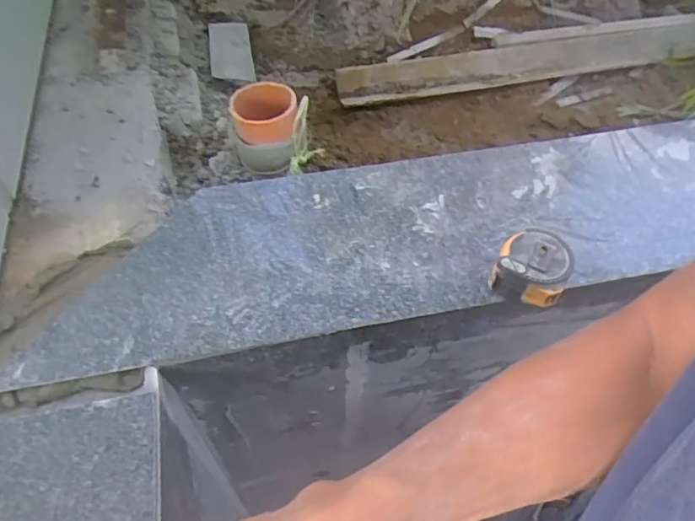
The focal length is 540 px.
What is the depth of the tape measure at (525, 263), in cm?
53.4
